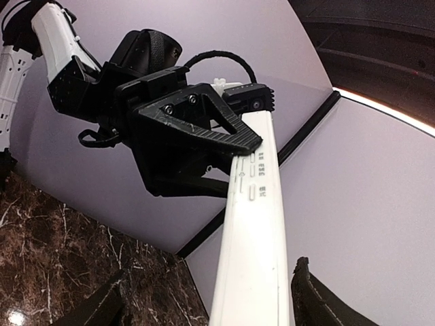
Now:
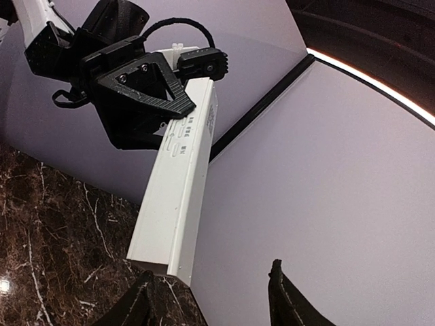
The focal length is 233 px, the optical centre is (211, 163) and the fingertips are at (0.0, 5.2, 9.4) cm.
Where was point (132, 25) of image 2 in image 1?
[166, 57]
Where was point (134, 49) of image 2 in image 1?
[177, 80]
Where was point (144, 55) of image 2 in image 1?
[188, 87]
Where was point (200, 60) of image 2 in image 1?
[246, 96]
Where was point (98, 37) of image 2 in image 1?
[128, 70]
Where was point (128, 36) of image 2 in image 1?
[165, 68]
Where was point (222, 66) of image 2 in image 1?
[268, 103]
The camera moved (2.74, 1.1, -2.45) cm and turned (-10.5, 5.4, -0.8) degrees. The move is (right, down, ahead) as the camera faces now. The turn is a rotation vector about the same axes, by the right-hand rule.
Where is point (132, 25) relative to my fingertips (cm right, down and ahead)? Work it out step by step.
Match in image 1: (166, 57)
Lens distortion: too large to triangulate
Estimated depth ≈ 22.8 cm
Right of the camera ≈ -9.1 cm
Down from the camera ≈ -16.1 cm
Offset = (right, down, depth) - fingertips = (-9.1, -16.1, 22.8) - (0.0, 5.2, 9.4) = (-9.1, -21.3, 13.4) cm
If I closed now, would that point be between the fingertips? no
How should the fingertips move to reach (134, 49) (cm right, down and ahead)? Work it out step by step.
Match in image 1: (177, 80)
Lens distortion: too large to triangulate
Estimated depth ≈ 18.3 cm
Right of the camera ≈ -6.8 cm
Down from the camera ≈ -10.1 cm
Offset = (right, down, depth) - fingertips = (-6.8, -10.1, 18.3) - (0.0, 5.2, 9.4) = (-6.8, -15.3, 8.9) cm
If I closed now, would that point be between the fingertips? no
